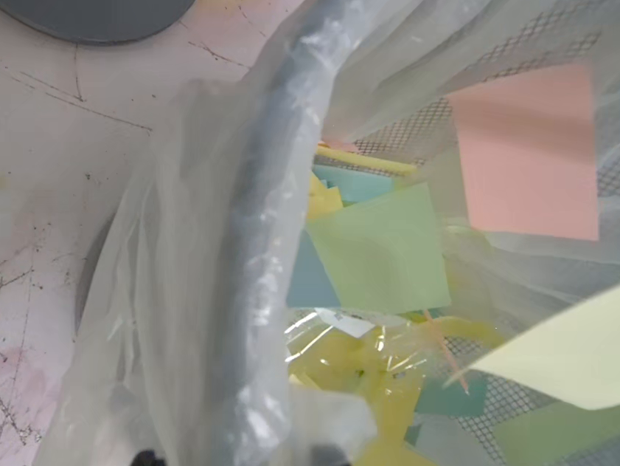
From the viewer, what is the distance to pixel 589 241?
0.234m

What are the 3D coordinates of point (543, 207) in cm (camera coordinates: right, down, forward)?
(9.8, -1.2, 23.0)

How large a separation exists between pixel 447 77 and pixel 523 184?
5.6cm

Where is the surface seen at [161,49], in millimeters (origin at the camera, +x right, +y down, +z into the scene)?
(-112, -129, 352)

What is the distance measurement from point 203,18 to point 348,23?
317 mm

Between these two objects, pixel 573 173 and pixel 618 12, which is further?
pixel 573 173

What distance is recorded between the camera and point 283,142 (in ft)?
0.275

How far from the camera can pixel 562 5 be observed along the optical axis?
0.173 metres

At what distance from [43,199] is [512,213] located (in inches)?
10.55

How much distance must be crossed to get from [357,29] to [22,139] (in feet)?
0.901

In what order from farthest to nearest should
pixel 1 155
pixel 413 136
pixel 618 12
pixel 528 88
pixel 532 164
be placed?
pixel 1 155
pixel 413 136
pixel 532 164
pixel 528 88
pixel 618 12

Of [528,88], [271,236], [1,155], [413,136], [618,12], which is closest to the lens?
[271,236]

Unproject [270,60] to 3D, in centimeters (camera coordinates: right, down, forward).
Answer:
(-0.8, -3.2, 9.4)

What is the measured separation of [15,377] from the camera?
0.923 ft

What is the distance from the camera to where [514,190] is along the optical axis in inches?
9.12

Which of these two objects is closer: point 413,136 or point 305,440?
point 305,440

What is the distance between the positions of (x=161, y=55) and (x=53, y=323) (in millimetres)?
193

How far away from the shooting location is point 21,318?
28.5 cm

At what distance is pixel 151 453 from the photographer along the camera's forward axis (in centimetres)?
9.1

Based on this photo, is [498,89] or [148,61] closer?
[498,89]

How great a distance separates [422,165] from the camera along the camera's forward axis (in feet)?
0.840

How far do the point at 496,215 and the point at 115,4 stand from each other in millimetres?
275

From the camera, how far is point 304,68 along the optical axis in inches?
3.49
